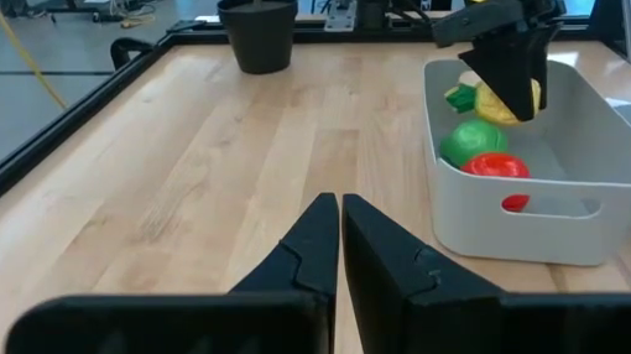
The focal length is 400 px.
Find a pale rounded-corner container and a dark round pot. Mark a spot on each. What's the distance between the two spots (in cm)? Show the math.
Pale rounded-corner container: pixel (600, 172), depth ≈ 31.4 cm
Dark round pot: pixel (259, 25), depth ≈ 55.5 cm
Offset across the image ≈ 35.2 cm
Depth offset = 55.5 - 31.4 = 24.1 cm
Distance = sqrt(offset across the image^2 + depth offset^2) = sqrt(35.2^2 + 24.1^2) = 42.7 cm
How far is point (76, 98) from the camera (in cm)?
251.8
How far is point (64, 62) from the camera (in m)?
3.088
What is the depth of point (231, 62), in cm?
65.2
